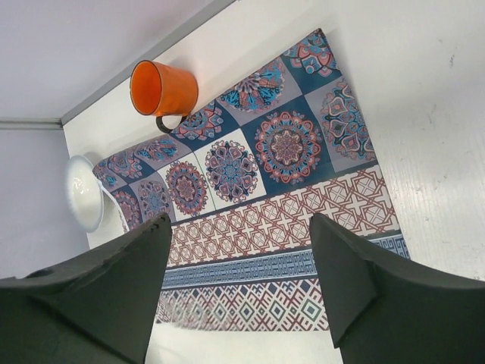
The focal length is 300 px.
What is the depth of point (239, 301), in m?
0.54
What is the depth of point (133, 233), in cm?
11.2
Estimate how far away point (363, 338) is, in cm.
8.5
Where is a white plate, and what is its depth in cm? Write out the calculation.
Location: (83, 186)
Edge pixels: (77, 156), (90, 232)
Span in pixels = √((90 - 77)² + (232 - 156)²) = 77 px
Real span ≈ 20.5 cm
Distance from the camera = focal length × real span / span in pixels = 300 × 20.5 / 77 = 79.9 cm
